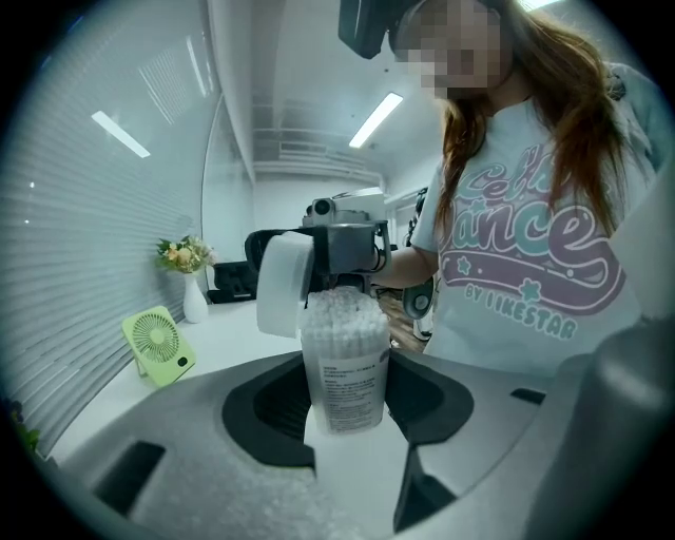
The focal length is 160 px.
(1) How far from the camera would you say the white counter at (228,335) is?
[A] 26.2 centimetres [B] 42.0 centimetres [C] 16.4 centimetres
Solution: B
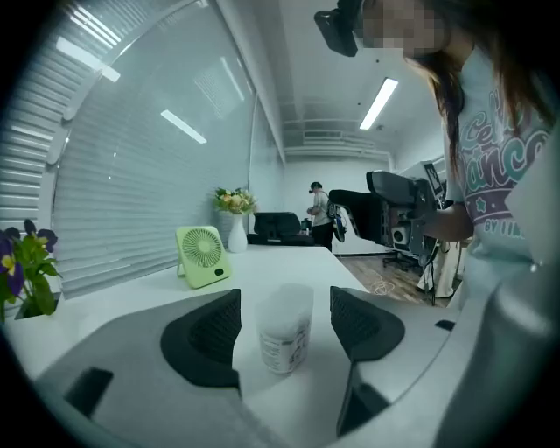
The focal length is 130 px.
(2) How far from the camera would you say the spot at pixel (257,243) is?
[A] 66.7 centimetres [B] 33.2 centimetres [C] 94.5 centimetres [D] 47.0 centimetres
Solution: C
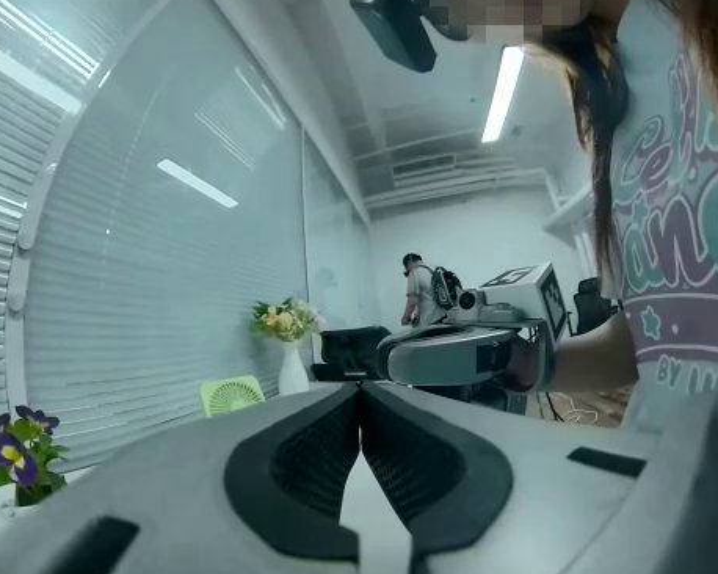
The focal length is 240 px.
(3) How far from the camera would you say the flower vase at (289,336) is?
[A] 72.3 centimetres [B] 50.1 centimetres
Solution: A
